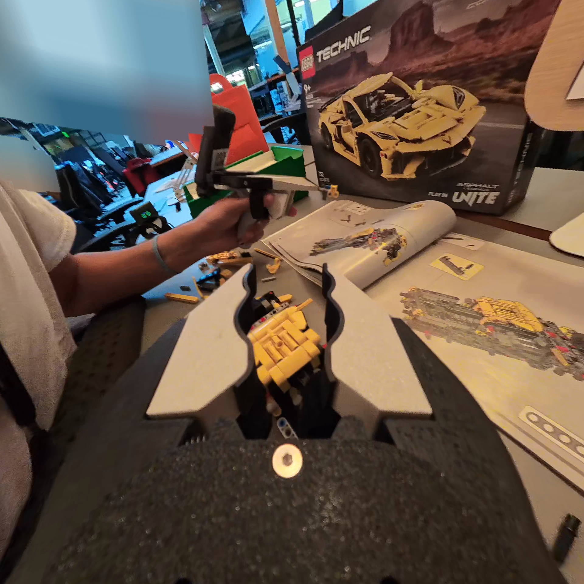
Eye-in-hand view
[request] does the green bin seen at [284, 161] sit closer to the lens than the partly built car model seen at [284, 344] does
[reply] no
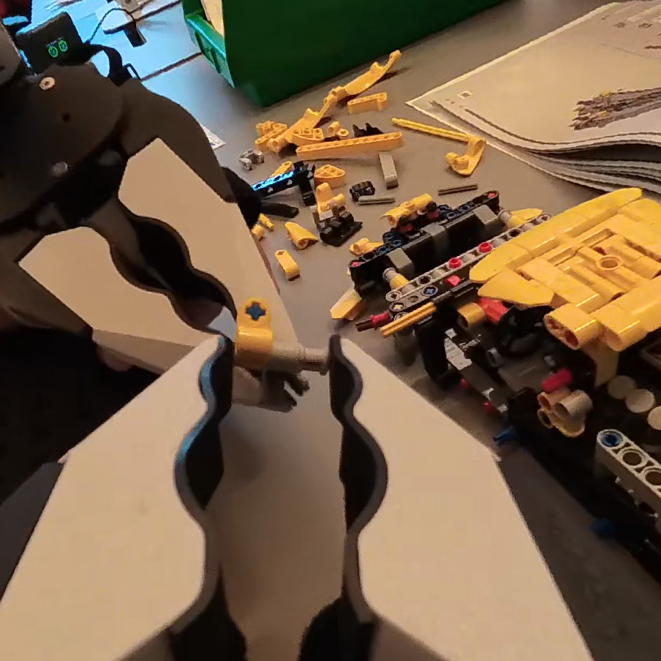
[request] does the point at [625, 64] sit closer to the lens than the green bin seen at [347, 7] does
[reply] yes
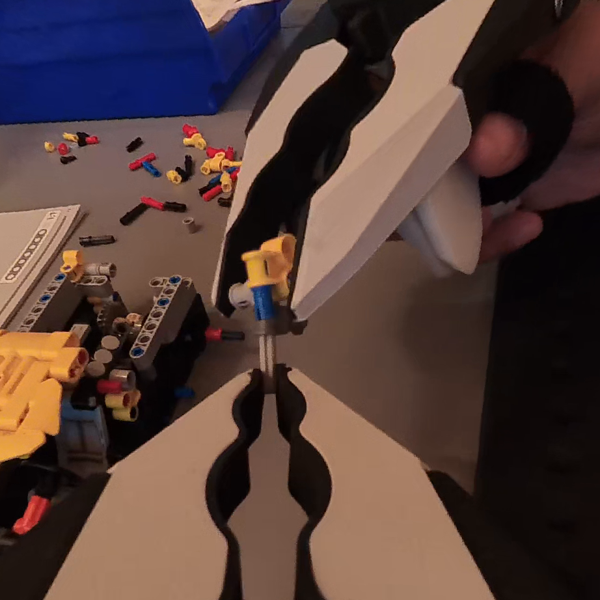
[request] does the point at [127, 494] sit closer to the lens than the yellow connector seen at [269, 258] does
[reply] yes
